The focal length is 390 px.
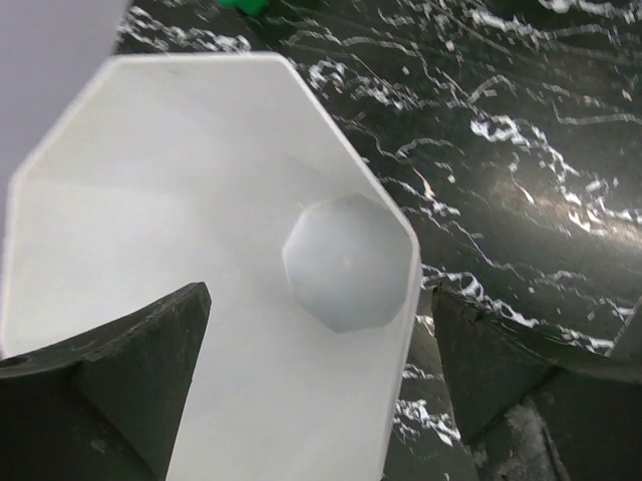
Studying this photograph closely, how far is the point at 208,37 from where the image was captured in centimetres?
50.0

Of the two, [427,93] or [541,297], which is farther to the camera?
[427,93]

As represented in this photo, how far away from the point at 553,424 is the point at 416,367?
355 millimetres

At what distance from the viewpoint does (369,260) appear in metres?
0.430

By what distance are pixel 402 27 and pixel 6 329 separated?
0.431m

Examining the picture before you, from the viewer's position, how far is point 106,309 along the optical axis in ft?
0.856

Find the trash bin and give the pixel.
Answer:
[150,200]

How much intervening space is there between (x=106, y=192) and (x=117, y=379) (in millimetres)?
192

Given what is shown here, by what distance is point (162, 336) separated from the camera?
0.355ft

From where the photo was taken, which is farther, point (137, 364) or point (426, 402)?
point (426, 402)

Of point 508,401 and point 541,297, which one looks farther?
point 541,297

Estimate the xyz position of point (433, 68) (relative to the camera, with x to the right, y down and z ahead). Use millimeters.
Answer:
(116, -183, 404)

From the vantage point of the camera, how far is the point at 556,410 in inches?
2.92

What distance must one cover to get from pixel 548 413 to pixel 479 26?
1.366 feet

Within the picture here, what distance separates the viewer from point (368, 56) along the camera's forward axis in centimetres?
42.8

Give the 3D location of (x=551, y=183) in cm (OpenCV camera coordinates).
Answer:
(21.7, -5.7, 36.8)

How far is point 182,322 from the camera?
124 millimetres

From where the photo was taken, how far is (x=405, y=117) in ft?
1.361
